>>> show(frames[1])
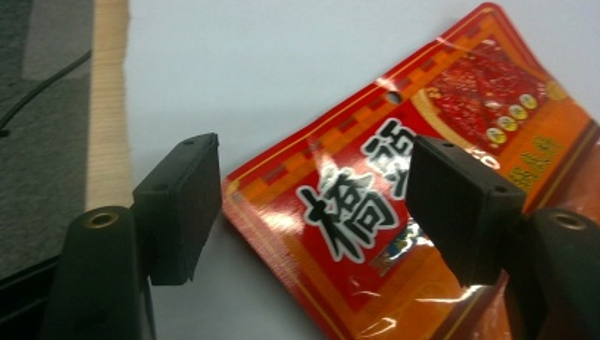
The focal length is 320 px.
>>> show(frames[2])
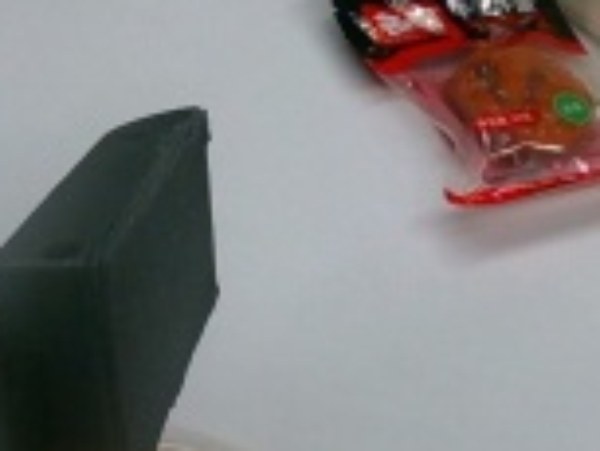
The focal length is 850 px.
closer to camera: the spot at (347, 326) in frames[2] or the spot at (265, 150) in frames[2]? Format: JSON {"value": "spot at (347, 326) in frames[2]"}
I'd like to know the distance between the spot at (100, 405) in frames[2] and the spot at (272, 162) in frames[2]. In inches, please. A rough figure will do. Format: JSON {"value_in": 10}
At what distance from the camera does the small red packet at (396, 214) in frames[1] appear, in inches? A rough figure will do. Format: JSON {"value_in": 5}
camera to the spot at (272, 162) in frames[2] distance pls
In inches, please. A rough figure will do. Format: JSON {"value_in": 13}
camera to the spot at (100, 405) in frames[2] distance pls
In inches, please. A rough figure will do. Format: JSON {"value_in": 3}
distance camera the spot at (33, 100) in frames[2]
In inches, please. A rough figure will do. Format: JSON {"value_in": 13}
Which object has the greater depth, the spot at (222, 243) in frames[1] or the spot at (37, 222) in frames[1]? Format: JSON {"value": "spot at (37, 222) in frames[1]"}
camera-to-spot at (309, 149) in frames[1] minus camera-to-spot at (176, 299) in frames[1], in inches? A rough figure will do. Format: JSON {"value_in": 1}
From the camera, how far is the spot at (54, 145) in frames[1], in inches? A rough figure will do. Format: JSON {"value_in": 30}
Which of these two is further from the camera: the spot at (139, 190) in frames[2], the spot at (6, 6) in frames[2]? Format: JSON {"value": "spot at (6, 6) in frames[2]"}
